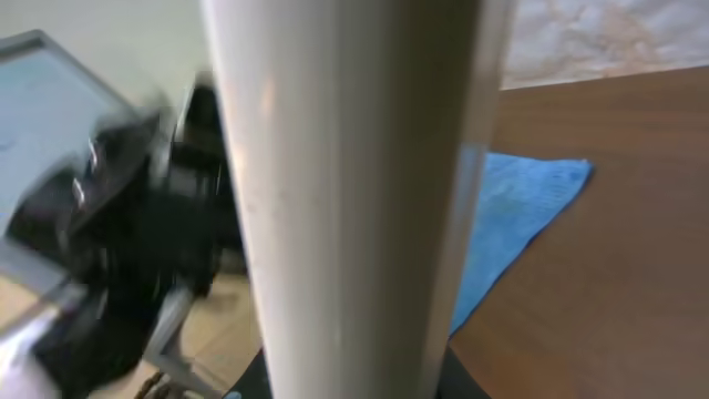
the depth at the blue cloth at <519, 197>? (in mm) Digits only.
537

